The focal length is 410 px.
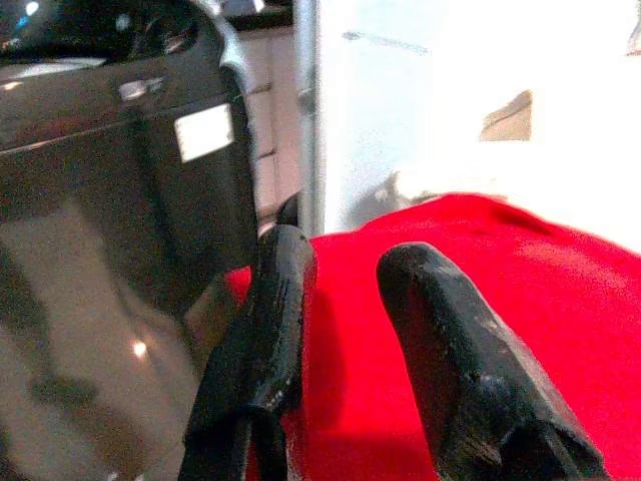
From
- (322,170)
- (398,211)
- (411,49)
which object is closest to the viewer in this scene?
(398,211)

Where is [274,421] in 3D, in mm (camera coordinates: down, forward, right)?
(26, 57, -6)

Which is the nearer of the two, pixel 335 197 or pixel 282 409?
pixel 282 409

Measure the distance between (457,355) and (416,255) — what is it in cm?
3.0

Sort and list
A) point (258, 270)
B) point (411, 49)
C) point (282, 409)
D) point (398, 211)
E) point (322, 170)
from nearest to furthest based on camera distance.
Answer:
point (282, 409), point (258, 270), point (398, 211), point (411, 49), point (322, 170)

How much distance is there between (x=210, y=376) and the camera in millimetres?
63

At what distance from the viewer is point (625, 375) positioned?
0.111m

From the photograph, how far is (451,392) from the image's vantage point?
6.3 cm

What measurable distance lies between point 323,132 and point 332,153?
26 millimetres

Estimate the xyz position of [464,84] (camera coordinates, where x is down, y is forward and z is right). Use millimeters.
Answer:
(-133, 354, 127)

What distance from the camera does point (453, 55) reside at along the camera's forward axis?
1.098 ft

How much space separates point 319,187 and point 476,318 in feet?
1.395

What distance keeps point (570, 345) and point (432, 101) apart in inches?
11.27

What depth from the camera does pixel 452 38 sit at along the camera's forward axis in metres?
0.328

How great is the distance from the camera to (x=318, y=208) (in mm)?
499

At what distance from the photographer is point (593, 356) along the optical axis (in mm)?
117

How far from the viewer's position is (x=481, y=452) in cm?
6.0

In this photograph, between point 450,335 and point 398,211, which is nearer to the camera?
point 450,335

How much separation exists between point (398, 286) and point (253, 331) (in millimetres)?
38

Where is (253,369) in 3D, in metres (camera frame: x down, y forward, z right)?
(0.020, 0.059, -0.010)

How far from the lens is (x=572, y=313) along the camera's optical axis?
0.433 ft

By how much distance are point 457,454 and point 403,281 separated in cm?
3.4

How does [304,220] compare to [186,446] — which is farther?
[304,220]
